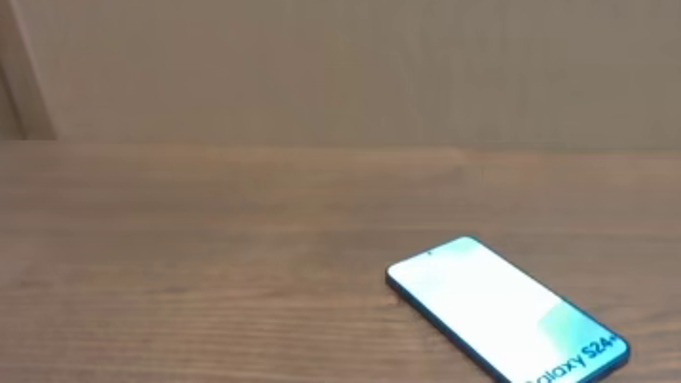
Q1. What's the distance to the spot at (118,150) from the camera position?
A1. 0.696 m

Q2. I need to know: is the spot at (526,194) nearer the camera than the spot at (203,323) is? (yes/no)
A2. No

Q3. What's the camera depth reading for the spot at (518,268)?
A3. 0.417 m

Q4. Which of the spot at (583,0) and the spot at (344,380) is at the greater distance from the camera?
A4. The spot at (583,0)

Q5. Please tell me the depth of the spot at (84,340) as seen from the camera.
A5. 0.408 m

